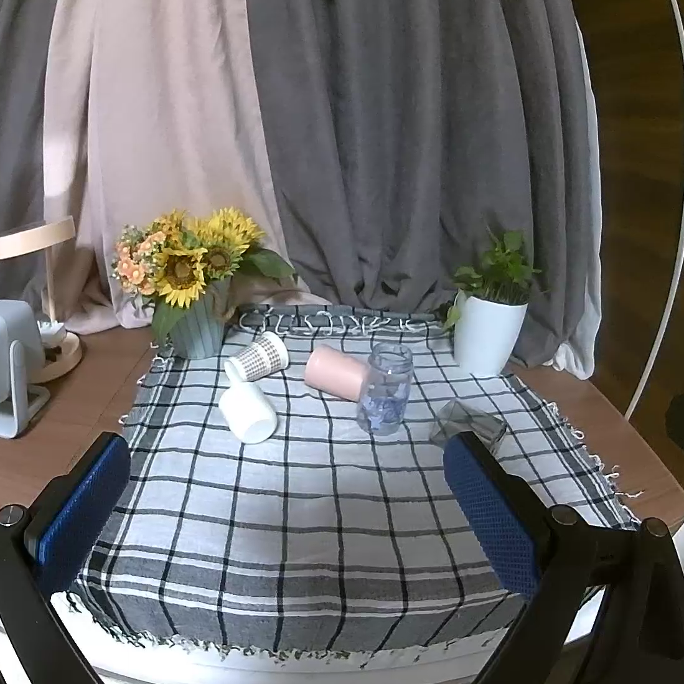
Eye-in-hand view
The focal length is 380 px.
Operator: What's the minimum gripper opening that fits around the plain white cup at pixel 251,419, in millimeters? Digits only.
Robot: 62
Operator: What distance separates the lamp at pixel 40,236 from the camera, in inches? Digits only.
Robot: 20.8
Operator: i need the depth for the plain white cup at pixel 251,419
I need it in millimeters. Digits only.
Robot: 483
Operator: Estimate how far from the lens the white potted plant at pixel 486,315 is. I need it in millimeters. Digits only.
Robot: 605
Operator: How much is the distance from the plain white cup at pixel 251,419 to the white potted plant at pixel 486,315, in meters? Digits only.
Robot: 0.435
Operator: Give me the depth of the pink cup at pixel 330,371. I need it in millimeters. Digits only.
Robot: 589
